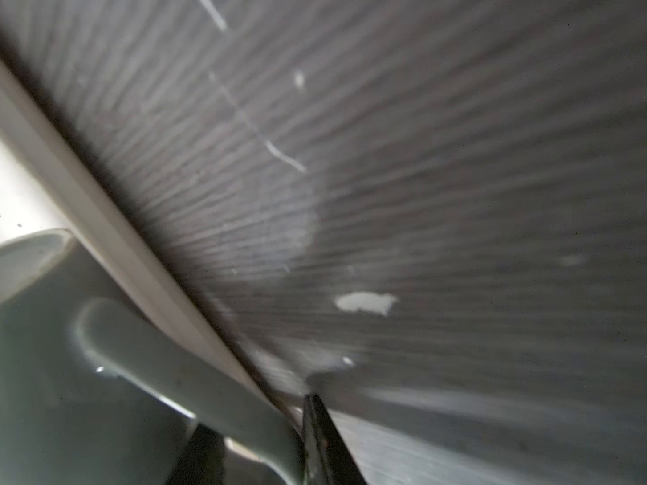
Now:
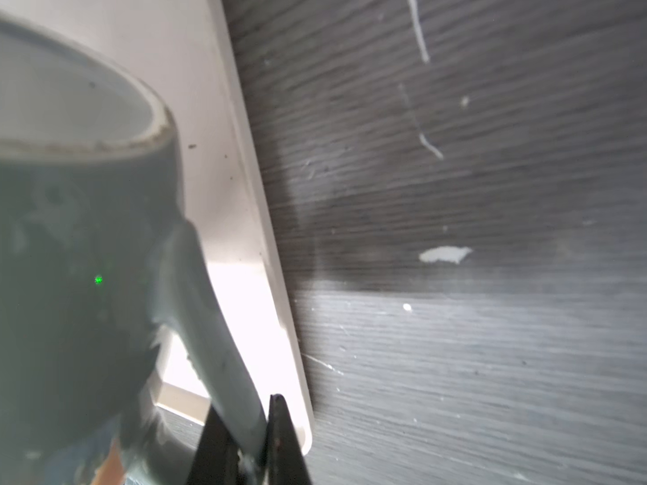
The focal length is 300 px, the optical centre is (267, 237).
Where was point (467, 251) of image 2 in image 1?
[391, 299]
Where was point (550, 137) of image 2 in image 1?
[449, 118]
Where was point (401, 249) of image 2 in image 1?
[311, 293]
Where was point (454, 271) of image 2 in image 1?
[385, 323]
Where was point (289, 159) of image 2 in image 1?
[156, 192]
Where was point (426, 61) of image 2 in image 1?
[224, 29]
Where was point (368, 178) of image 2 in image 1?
[238, 207]
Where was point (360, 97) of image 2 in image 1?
[180, 103]
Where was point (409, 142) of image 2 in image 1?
[259, 156]
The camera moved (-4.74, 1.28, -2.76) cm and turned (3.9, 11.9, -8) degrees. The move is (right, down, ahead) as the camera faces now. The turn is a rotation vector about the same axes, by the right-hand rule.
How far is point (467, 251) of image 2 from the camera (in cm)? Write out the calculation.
In image 1: (391, 299)
Lens distortion: small
Without the rotation = (391, 299) rotated by (-3.9, -11.9, 8) degrees = (314, 328)
Shift in x = 314 - 467 = -153 px
Pixels from centre = 314 - 267 = 47 px
Depth = (focal length * move right - pixels from centre * move ahead) / shift = (300 * (-4.74) - 47 * (-2.76)) / (-153) = (-1422 - (-129.72)) / (-153) = -1292.28 / (-153) = 8.4 cm
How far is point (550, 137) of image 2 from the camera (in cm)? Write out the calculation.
In image 1: (449, 118)
Lens distortion: small, but non-square pixels can throw off triangulation
Estimated depth ≈ 6.5 cm
